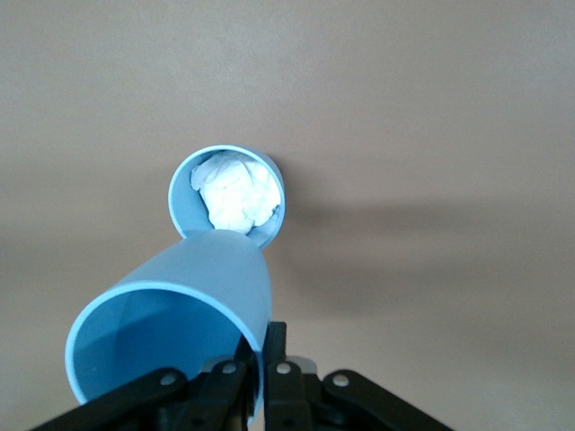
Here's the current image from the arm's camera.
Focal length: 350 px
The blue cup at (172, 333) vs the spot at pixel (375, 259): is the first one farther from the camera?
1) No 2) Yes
1) No
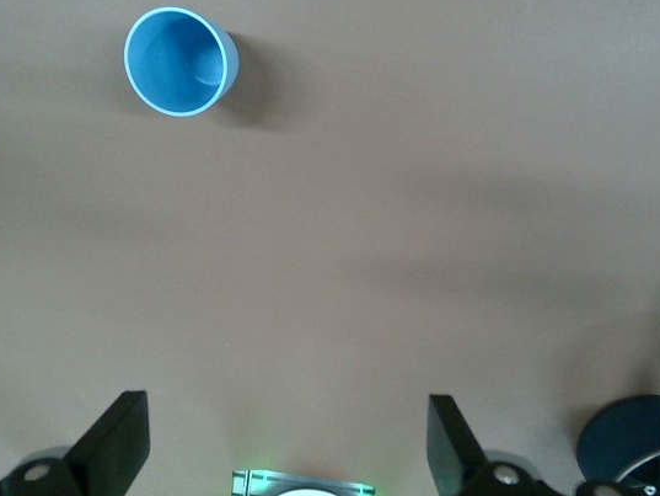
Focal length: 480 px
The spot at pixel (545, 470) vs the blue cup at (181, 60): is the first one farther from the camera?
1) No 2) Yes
2) Yes
